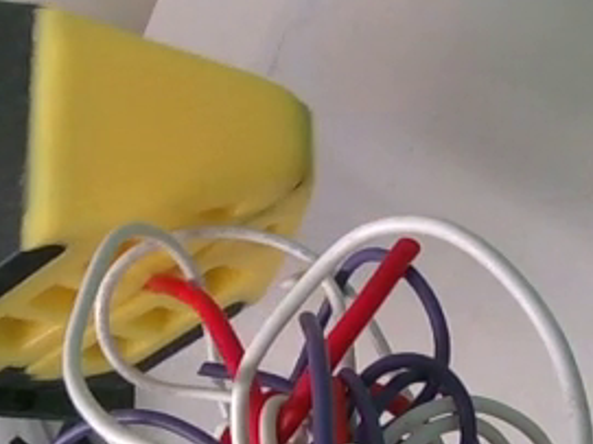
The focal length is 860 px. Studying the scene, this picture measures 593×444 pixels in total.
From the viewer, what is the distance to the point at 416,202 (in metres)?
0.343

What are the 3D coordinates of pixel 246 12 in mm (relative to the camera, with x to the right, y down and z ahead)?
(-28, -120, 512)

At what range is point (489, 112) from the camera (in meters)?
0.325

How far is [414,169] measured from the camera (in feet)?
1.147

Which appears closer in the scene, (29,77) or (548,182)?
(29,77)

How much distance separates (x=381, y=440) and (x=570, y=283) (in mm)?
198

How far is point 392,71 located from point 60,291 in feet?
0.909

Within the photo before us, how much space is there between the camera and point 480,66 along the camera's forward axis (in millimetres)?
336

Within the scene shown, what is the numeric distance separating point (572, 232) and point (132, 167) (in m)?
0.196

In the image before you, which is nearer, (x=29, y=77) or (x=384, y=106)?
(x=29, y=77)

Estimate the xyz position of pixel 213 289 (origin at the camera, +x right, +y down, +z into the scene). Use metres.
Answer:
(-0.013, 0.011, 0.139)

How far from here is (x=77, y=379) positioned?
10.9cm

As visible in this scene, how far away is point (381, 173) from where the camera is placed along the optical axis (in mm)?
366

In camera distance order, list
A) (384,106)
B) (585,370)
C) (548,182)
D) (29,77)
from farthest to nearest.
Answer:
1. (384,106)
2. (548,182)
3. (585,370)
4. (29,77)

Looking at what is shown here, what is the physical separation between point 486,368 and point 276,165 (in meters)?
0.190

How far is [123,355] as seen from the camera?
0.146 meters

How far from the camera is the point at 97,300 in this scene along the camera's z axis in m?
0.124

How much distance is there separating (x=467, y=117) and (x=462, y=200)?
35 millimetres

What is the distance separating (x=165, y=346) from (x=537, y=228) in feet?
0.572

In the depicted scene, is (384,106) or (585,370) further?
(384,106)

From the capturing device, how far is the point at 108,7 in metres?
0.669

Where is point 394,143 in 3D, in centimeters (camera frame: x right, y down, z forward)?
(4.2, -3.2, 36.5)

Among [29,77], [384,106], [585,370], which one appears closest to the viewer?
[29,77]
